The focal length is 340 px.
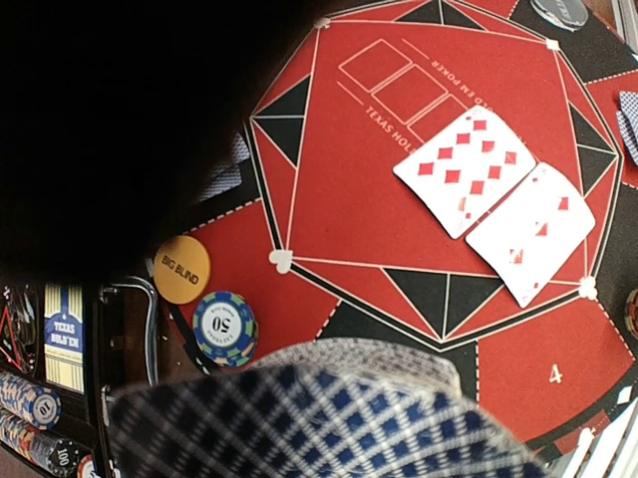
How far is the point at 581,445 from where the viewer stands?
0.159 meters

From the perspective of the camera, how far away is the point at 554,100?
0.201 meters

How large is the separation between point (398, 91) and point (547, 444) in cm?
26.9

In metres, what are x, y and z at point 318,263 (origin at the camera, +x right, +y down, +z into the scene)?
(-0.006, 0.009, 0.209)

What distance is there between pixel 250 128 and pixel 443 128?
138 millimetres

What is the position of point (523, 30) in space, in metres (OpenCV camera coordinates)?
(0.169, -0.190, 0.214)

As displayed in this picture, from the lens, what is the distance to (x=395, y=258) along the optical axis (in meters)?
0.202

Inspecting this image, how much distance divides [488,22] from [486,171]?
15.1cm

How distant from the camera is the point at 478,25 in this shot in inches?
8.69

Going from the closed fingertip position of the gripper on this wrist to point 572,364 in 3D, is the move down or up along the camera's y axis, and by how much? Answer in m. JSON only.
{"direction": "down", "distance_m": 0.024}

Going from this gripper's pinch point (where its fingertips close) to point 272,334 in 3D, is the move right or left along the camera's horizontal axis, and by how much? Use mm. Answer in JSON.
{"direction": "left", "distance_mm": 36}

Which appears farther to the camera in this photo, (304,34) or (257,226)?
(304,34)

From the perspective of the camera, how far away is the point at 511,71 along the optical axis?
210mm

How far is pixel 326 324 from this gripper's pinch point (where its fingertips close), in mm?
108

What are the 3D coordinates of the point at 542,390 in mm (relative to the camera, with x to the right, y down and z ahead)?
(138, 91, 172)

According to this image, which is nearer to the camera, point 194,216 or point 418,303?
point 418,303

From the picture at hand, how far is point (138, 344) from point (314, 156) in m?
0.193

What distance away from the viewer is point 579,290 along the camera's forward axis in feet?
0.585

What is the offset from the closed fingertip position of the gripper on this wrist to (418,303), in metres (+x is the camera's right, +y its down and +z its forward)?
(0.053, -0.019, 0.102)

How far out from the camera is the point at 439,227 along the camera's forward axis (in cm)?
20.0

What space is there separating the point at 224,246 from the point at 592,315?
0.839ft

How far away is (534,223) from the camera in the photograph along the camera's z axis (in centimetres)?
18.3

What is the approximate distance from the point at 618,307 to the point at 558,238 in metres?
0.072

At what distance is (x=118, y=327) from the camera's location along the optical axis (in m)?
0.221
